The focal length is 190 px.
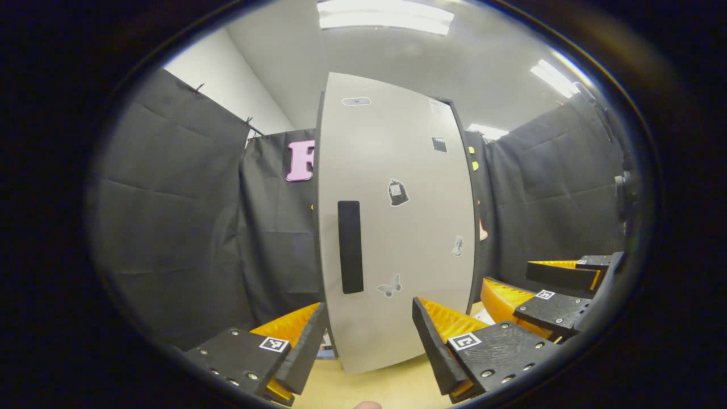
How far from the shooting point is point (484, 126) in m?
2.345

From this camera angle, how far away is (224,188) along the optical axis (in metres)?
0.892

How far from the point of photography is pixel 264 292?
88.2cm

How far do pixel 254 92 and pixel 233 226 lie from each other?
83.96 inches

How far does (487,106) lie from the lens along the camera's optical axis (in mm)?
1829

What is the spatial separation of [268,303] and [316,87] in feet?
9.466

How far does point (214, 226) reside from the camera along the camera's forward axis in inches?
30.63

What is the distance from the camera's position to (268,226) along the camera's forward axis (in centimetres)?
98.9

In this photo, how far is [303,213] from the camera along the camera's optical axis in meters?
1.065

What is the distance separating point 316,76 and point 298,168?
184.0cm

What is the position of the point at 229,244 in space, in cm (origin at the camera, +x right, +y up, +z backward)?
(-79.4, -24.9, -84.7)

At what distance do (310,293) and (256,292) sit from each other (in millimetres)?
355

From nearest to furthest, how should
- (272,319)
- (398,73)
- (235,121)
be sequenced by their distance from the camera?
(272,319)
(235,121)
(398,73)

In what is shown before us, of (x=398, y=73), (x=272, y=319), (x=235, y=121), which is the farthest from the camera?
(x=398, y=73)

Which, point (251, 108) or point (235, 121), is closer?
point (235, 121)

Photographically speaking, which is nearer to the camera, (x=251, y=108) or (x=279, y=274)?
(x=279, y=274)

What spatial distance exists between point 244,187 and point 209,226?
1.299ft

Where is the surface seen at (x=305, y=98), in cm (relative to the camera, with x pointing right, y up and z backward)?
(-90.2, 194.1, -226.8)

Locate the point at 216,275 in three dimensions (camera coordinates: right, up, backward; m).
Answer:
(-0.803, -0.421, -0.690)

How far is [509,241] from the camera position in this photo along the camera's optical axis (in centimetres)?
88.1

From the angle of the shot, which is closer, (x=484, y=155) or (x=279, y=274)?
(x=279, y=274)

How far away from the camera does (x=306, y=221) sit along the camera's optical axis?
105.1cm

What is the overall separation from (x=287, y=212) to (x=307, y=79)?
220.8 cm
